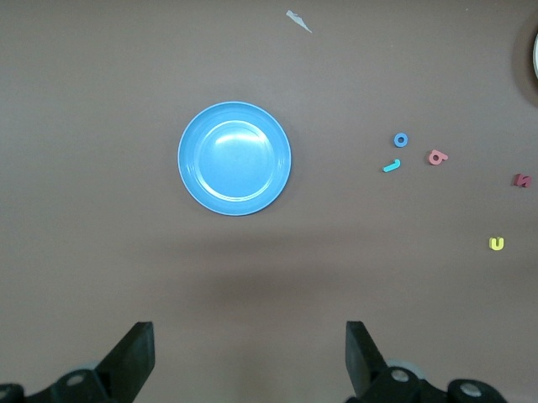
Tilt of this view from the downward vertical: 7 degrees
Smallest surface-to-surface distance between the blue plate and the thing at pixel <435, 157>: 25.5cm
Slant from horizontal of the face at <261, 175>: 2 degrees
